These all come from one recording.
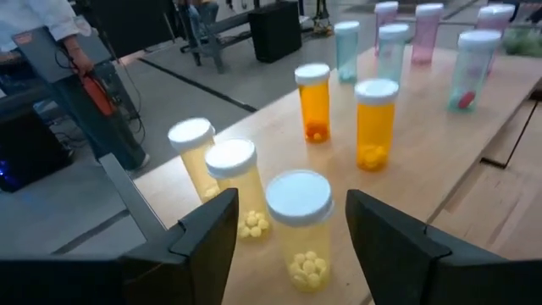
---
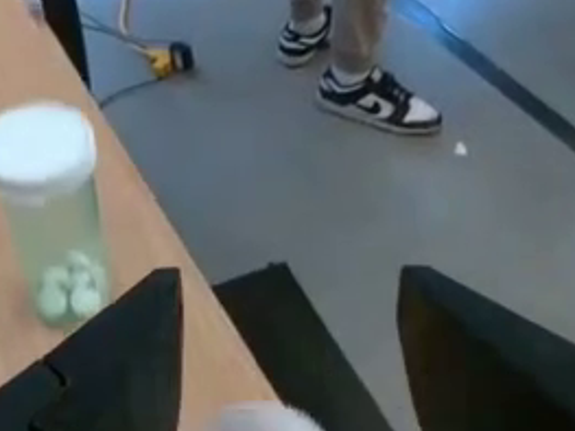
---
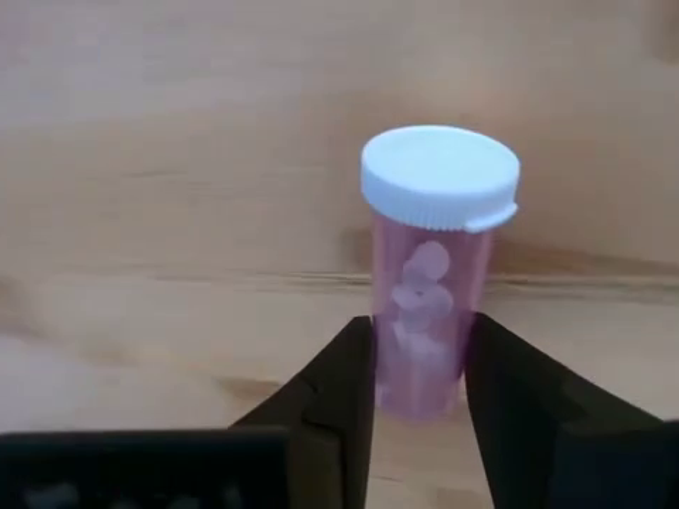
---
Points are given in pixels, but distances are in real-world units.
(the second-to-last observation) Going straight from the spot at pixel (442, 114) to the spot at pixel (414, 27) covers 0.388 meters.
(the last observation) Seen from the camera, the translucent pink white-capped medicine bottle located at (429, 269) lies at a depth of 0.081 meters.
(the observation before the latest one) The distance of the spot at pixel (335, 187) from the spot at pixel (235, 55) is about 0.536 meters.
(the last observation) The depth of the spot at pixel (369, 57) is 0.086 meters.
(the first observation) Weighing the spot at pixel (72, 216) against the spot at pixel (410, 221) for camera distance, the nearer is the spot at pixel (410, 221).
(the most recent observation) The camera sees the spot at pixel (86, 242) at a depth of 0.141 meters.
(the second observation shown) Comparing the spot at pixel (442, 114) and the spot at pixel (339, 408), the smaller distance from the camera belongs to the spot at pixel (339, 408).
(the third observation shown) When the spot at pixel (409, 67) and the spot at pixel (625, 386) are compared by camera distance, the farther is the spot at pixel (625, 386).
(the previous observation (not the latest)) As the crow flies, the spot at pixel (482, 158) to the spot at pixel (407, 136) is 0.182 meters.
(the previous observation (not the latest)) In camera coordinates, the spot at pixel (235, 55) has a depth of 1.913 meters.
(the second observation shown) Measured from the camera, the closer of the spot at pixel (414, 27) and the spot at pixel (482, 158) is the spot at pixel (482, 158).
